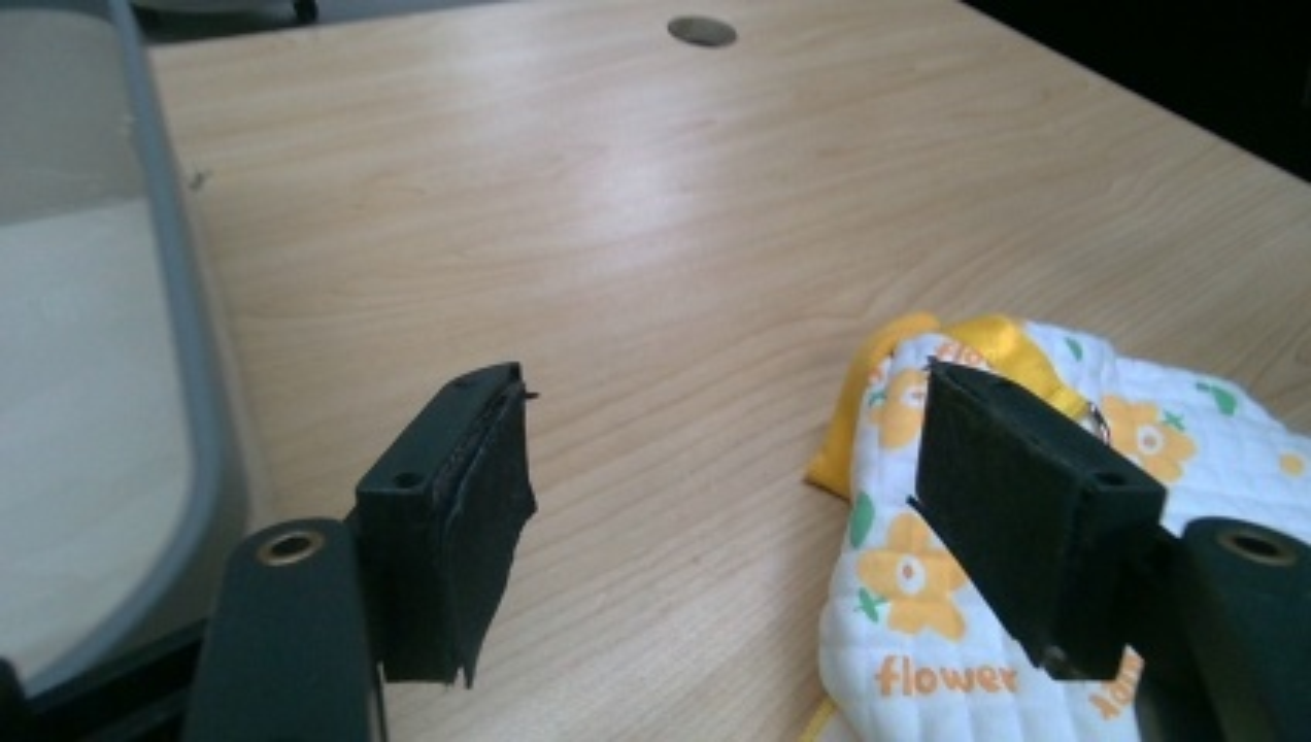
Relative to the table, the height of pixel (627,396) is zero centimetres.
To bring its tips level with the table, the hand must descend eleven centimetres.
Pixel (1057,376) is six centimetres above the table.
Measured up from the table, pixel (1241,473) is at five centimetres.
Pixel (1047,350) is six centimetres above the table.
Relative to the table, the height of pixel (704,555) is zero centimetres.
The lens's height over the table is twenty centimetres.
